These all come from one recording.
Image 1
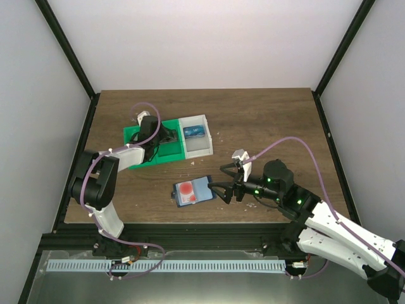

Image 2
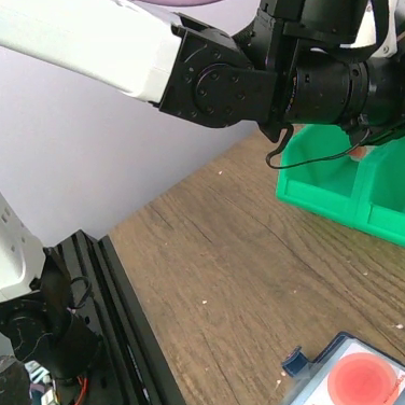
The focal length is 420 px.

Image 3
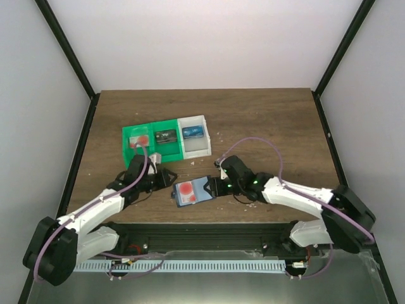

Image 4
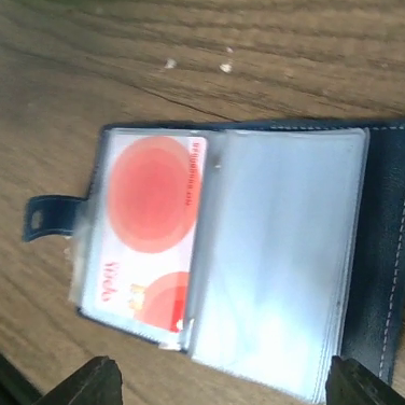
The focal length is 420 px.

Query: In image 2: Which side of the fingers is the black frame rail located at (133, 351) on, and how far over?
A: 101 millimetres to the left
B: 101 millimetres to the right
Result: A
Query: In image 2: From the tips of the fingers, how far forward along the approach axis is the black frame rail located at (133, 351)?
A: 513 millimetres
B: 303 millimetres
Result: B
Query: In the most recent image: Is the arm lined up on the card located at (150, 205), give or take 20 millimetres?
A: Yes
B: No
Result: B
